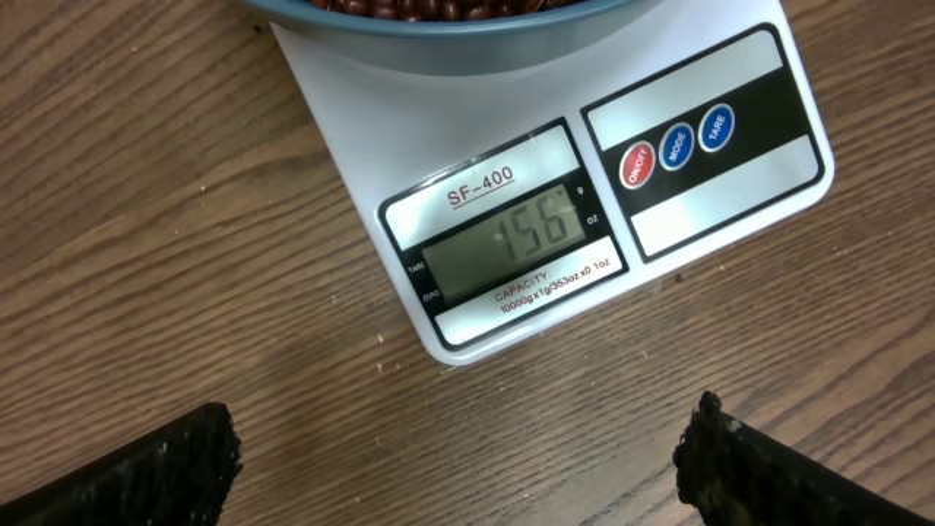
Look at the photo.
What offset, measured in the gripper's frame, separates the fingertips from the bowl located at (414, 41)? (Unit: m) Answer in JSON. Use signs: + is right and up and forward.

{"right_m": -0.008, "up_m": 0.071, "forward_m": 0.015}

what sideways move puts the gripper in line with the scale located at (550, 180)? (Unit: m) Answer in JSON. Use signs: + is right.

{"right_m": 0.027}

Along the approach direction, how far is the scale located at (550, 180) past the fingertips? (Unit: m) Answer in JSON.

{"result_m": 0.082}

